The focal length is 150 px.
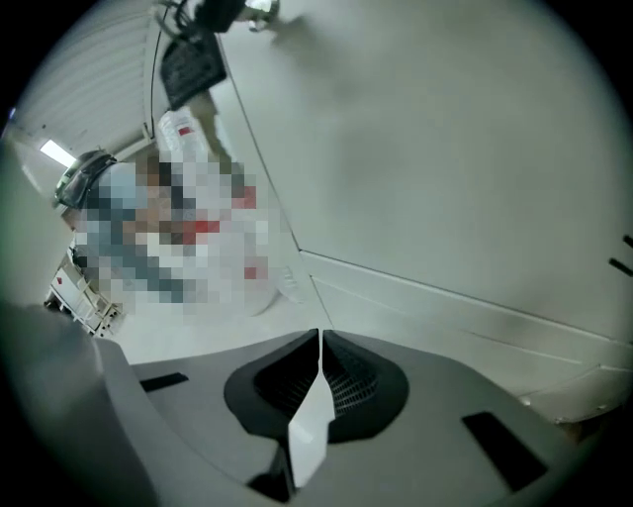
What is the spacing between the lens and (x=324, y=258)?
5.02 inches

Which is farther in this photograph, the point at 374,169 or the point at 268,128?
the point at 268,128

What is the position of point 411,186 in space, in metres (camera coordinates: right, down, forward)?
(0.040, -0.029, 0.054)

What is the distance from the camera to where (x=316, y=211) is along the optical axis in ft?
0.321

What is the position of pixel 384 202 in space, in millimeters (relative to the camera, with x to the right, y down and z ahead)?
(32, -25, 66)

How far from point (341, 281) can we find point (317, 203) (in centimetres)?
8.0

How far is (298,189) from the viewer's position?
0.307ft

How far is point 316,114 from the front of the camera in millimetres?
54

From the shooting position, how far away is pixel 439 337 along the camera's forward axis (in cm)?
9.5

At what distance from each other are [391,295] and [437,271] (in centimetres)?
4.1

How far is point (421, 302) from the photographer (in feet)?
0.290

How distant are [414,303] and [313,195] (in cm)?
10.1

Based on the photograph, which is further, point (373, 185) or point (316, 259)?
point (316, 259)

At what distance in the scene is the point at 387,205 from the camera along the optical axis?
6.7 cm

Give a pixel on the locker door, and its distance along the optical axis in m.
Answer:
(446,167), 0.041 m

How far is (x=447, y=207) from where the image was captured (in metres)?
0.049

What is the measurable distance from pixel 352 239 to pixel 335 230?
0.50 inches

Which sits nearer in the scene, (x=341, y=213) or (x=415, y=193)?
(x=415, y=193)
